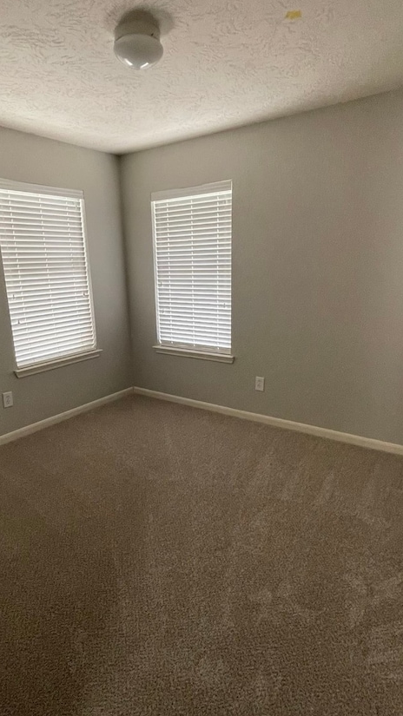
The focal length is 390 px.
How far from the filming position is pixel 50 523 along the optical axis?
215 centimetres

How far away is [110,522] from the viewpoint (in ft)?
7.08

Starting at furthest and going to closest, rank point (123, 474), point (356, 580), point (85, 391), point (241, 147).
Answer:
point (85, 391) > point (241, 147) > point (123, 474) > point (356, 580)

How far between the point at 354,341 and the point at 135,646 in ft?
7.92

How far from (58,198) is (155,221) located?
900mm

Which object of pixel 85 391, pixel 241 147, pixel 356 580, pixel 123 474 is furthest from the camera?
pixel 85 391

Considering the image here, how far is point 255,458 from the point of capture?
2859 millimetres

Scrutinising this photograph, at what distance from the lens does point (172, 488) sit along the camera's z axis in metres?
2.50

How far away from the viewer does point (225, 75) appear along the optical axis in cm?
228

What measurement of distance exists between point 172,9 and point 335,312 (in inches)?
81.2

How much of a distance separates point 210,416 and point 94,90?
102 inches

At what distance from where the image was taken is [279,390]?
339cm

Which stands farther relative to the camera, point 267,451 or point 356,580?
point 267,451

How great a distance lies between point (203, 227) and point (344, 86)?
1422 millimetres

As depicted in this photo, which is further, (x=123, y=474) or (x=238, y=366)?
(x=238, y=366)

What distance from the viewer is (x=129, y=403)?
4064 mm

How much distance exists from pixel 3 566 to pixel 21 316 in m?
2.02

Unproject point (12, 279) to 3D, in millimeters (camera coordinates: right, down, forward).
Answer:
(-1521, -628, 3129)

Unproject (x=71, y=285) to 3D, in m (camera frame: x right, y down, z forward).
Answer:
(-1.21, -0.67, 3.62)

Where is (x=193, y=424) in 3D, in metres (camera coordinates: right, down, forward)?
(-0.08, 0.60, 3.47)

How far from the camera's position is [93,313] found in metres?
3.84

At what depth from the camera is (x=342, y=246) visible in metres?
2.93

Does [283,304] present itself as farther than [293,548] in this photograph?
Yes
